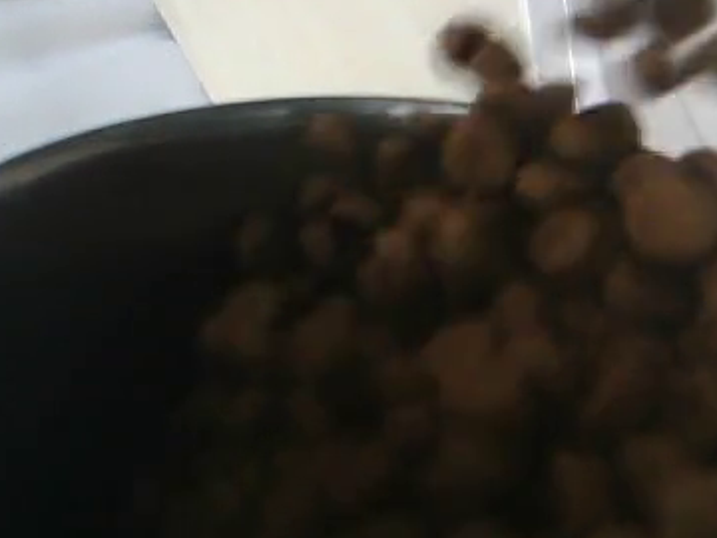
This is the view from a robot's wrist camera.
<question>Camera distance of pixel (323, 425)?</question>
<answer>0.10 m.</answer>
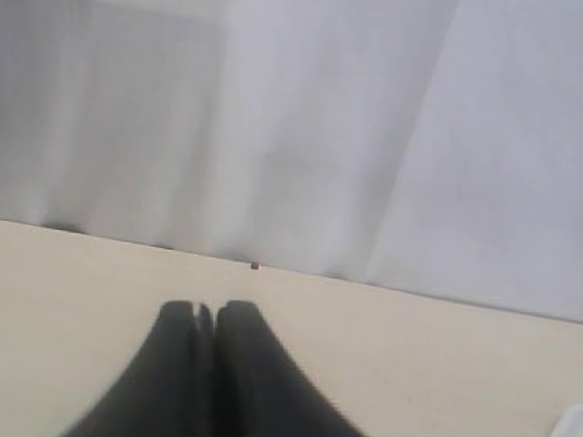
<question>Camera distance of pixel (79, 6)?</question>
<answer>0.59 m.</answer>
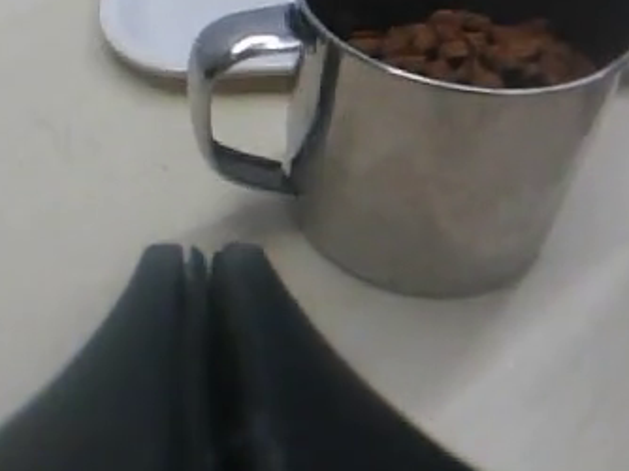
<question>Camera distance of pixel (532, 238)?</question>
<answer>0.25 m.</answer>
